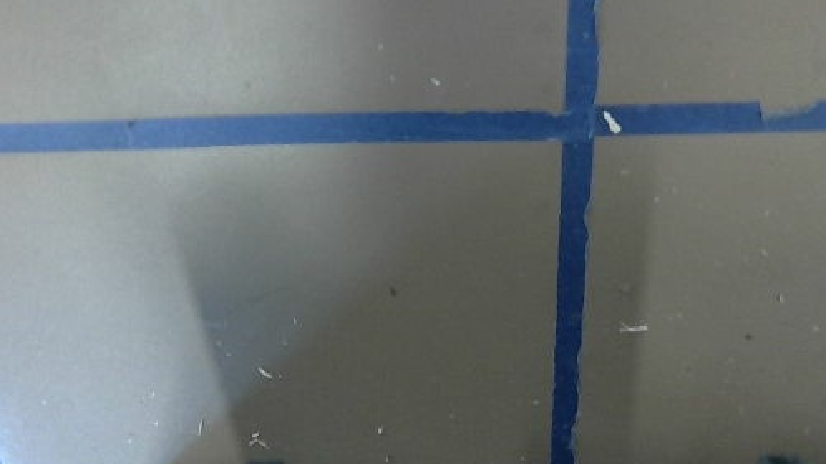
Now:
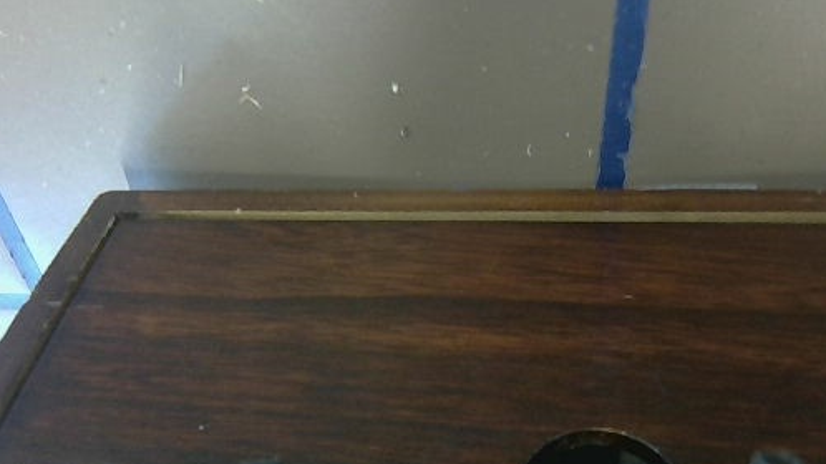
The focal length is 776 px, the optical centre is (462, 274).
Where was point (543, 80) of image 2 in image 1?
[500, 424]
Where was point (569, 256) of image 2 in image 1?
out of view
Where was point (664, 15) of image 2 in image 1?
[593, 381]
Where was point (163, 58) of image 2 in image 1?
[186, 417]
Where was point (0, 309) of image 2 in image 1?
out of view
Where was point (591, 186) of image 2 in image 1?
out of view
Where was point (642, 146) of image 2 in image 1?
out of view
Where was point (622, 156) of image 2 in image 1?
out of view
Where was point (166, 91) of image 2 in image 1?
[187, 439]
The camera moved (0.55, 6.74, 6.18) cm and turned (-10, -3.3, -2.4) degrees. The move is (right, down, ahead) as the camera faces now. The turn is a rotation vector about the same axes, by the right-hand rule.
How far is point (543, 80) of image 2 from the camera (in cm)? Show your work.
Same point in image 1: (500, 424)
Lens distortion: small
Corrected for the turn = (500, 424) rotated by (10, 3.3, 2.4) degrees = (541, 289)
Shift in y = 289 - 80 = 209 px
Pixels from centre = 289 - 274 = 15 px
Depth = (focal length · move down - pixels from centre · move ahead) / shift = (776 · 6.74 - 15 · 6.18) / 209 = (5230.24 - 92.7) / 209 = 5137.54 / 209 = 24.6 cm
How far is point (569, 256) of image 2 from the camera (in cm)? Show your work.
Same point in image 1: out of view, so can't triangulate
Depth by eye ≈ 24.5 cm
